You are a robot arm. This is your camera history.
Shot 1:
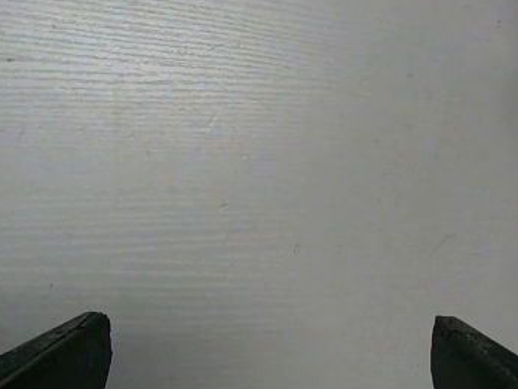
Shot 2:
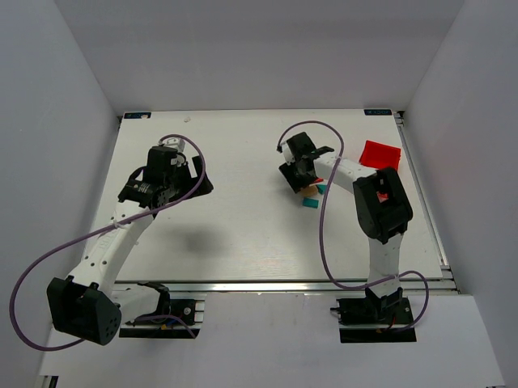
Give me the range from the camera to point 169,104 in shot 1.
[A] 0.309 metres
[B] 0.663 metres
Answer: A
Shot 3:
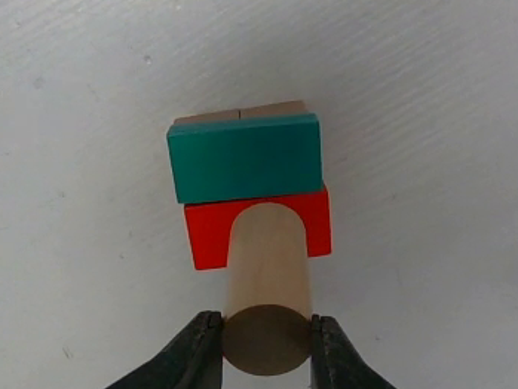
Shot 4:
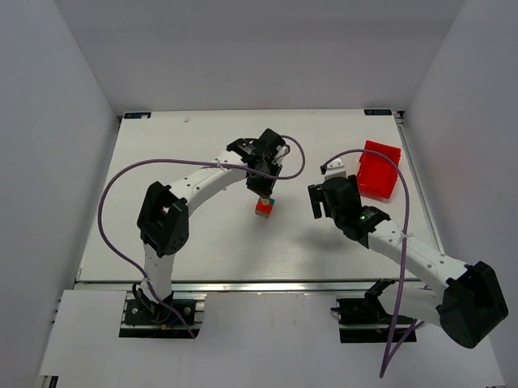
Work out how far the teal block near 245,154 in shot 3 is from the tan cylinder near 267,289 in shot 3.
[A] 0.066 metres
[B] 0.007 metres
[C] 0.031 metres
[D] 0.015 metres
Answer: A
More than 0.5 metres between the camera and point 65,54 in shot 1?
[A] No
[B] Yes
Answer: A
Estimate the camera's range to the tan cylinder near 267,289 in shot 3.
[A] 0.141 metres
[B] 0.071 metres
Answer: A
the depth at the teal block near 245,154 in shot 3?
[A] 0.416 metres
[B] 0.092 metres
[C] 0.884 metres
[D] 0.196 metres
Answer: D
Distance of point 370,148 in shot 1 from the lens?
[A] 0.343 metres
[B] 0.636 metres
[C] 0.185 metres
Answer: A
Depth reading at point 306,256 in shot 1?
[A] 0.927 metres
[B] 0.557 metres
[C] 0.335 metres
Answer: C
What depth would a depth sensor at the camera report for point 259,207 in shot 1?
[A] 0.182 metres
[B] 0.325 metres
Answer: B
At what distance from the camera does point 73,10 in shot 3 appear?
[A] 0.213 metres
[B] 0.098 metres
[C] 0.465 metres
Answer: A
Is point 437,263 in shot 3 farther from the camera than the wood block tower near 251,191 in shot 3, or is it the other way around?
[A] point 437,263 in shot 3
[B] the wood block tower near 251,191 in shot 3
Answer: A
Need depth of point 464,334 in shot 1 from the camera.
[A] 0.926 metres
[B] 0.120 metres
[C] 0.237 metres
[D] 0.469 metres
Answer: B
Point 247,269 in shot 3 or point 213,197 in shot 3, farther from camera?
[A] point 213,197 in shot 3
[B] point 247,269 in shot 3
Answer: A
